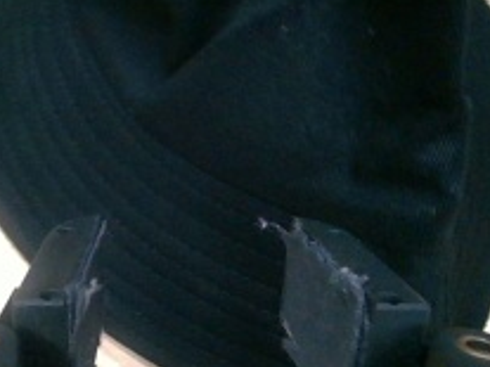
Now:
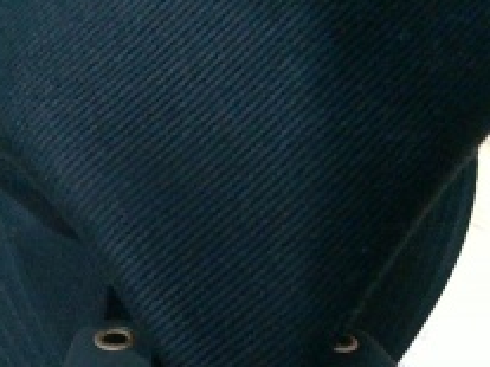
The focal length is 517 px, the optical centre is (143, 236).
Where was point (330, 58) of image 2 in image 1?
moved
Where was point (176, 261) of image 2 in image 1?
moved
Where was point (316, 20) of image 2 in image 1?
moved
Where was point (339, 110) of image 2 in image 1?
moved
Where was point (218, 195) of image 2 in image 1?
moved
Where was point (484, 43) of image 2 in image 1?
moved
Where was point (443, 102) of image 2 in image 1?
moved
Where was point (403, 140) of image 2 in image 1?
moved
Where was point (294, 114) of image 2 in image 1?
moved
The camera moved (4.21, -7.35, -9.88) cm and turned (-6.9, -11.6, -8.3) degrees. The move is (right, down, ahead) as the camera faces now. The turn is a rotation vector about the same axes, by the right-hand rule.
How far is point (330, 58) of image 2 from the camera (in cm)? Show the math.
Match in image 1: it moved, so can't triangulate
Estimated depth ≈ 6.5 cm
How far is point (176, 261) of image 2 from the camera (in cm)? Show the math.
Match in image 1: it moved, so can't triangulate
Estimated depth ≈ 7.3 cm
